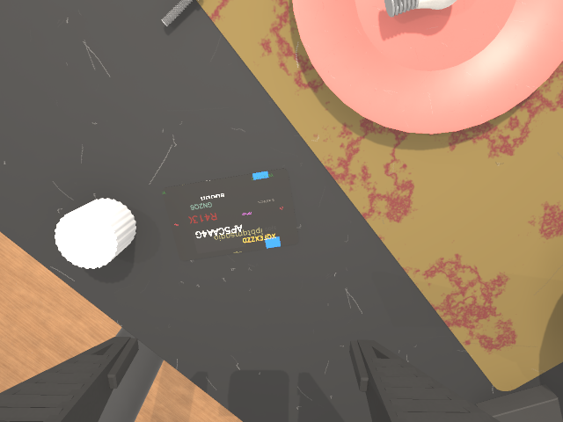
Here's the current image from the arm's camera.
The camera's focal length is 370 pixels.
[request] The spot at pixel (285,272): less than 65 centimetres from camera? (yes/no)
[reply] Yes
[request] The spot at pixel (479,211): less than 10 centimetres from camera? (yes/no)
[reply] No
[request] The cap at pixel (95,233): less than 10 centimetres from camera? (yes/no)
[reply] No
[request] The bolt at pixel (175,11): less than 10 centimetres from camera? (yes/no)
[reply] No
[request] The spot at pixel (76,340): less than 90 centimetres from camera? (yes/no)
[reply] No
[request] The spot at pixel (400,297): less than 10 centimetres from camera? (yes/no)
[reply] No
